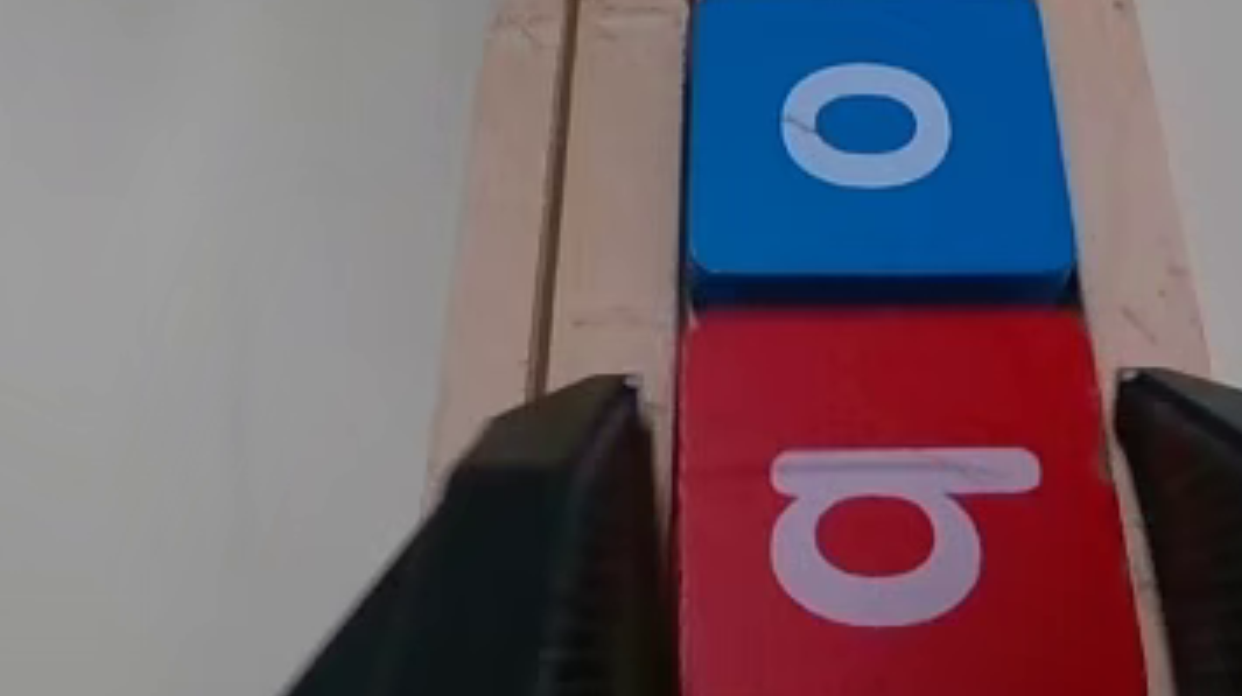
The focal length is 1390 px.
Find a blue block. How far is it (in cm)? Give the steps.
Location: (876, 159)
Opposite edges: (690, 145), (1058, 145)
Size in pixels = 1058 - 690 = 368 px
True size: about 3.1 cm
Depth = focal length * true size / size in pixels = 1390 * 3.1 / 368 = 11.7 cm
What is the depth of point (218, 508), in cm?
11.3
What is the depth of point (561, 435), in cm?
9.1
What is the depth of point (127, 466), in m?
0.115
